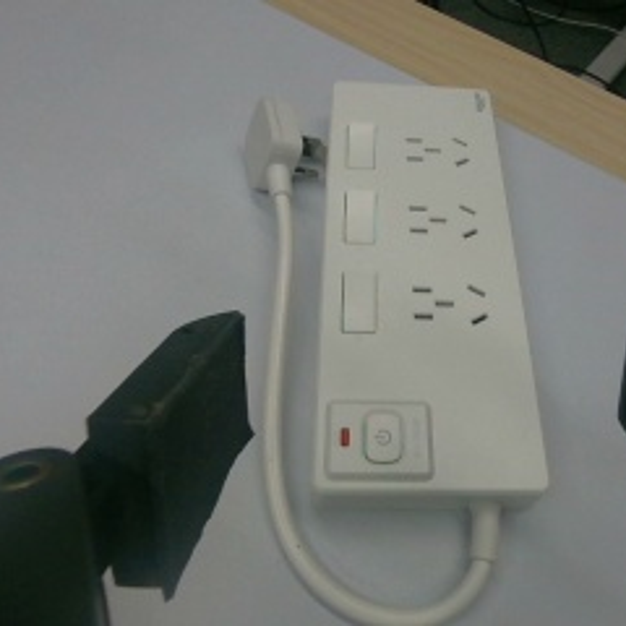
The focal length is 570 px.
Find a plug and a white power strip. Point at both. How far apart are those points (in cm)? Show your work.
Plug: pixel (275, 134), depth ~ 26.0 cm
White power strip: pixel (431, 275), depth ~ 24.1 cm
Difference in the image plane ~ 9.6 cm
Depth difference = 26.0 - 24.1 = 1.9 cm
Total distance = sqrt(difference in the image plane**2 + depth difference**2) = sqrt(9.6**2 + 1.9**2) = 9.8 cm
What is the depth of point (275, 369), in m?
0.229
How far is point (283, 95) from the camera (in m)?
0.326
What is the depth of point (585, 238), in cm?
28.9
